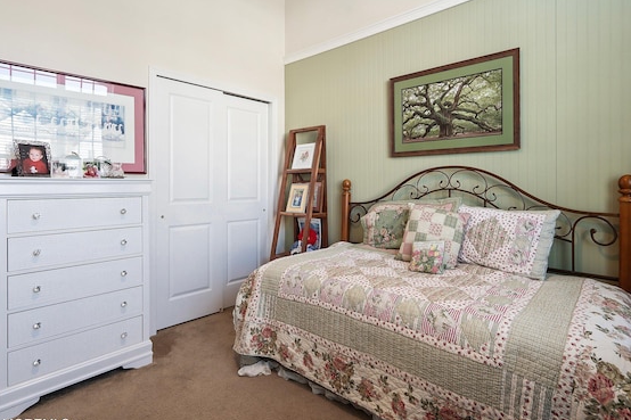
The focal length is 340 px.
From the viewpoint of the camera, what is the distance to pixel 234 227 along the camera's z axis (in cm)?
323

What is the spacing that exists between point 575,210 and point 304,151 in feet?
7.10

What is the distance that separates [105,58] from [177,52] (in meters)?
0.54

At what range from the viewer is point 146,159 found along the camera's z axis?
2582 mm

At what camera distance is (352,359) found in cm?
161

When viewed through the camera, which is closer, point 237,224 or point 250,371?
point 250,371

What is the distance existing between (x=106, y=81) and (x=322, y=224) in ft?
6.64

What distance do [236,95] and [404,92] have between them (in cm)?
155

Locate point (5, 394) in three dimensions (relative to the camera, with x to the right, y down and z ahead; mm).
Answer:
(-1488, 884, 1671)

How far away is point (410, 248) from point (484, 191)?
2.34ft

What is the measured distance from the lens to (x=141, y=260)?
2.15 m

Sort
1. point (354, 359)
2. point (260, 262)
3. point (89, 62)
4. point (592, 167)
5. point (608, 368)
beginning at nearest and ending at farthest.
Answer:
point (608, 368)
point (354, 359)
point (592, 167)
point (89, 62)
point (260, 262)

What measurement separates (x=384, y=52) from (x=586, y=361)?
2.49m

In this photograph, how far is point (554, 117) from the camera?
2.01 metres

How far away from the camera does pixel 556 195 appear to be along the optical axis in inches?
79.9

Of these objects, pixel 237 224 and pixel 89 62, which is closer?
pixel 89 62

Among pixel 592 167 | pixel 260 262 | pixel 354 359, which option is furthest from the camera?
pixel 260 262

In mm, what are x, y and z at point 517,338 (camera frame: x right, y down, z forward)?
(702, 446, 1174)

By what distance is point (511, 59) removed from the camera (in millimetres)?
2123

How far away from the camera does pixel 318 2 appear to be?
3.24 meters

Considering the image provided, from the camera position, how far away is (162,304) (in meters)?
2.75

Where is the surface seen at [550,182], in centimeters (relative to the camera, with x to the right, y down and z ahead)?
(144, -17, 205)

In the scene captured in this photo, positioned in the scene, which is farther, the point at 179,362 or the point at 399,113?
the point at 399,113
